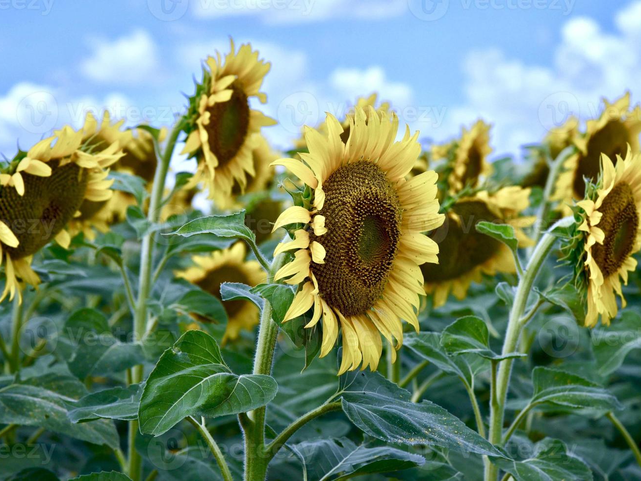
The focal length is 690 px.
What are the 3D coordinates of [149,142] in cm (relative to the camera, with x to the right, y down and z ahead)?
(-91, -52, 365)

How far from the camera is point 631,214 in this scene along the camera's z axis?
82.3 inches

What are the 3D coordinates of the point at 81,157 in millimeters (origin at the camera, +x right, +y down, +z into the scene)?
(-799, -278, 2311)

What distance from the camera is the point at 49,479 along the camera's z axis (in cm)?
222

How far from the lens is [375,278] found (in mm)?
1649

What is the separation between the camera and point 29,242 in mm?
2253

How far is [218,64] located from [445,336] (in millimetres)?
1478

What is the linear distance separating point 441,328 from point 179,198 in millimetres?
2233

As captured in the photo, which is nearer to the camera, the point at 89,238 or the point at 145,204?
the point at 89,238

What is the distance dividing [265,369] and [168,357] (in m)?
0.23

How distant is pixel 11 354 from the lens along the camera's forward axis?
302 cm

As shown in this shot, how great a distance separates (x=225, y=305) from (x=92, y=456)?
3.43 feet

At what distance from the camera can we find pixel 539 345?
3.94 m

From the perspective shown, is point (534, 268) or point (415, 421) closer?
point (415, 421)

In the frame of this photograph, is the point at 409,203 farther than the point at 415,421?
Yes

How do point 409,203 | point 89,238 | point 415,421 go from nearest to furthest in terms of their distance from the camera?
1. point 415,421
2. point 409,203
3. point 89,238

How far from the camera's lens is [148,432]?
1.34 m

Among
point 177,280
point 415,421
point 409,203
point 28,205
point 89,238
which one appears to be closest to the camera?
point 415,421

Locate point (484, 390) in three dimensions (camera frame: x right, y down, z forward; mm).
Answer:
(808, 739, 3370)

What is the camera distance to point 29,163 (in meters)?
2.11

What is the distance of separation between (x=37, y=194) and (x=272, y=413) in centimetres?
107

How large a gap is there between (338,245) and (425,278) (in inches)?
64.6

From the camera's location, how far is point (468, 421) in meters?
2.89
